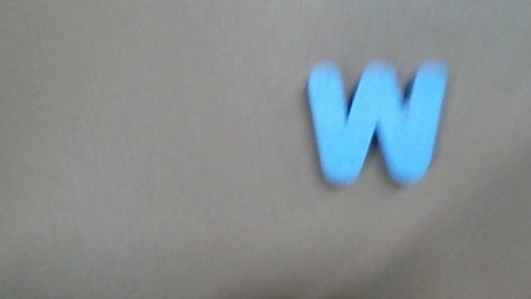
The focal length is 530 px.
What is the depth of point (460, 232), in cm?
16.5
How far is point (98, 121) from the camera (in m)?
0.160
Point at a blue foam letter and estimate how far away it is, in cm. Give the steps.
Pixel: (403, 126)
Edges: (314, 124), (438, 122)
Apparent span = √((438 - 314)² + (124 - 122)²) = 124 px
Real span ≈ 3.5 cm
Depth = focal length · real span / apparent span = 530 · 3.5 / 124 = 15.0 cm
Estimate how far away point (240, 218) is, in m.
0.164
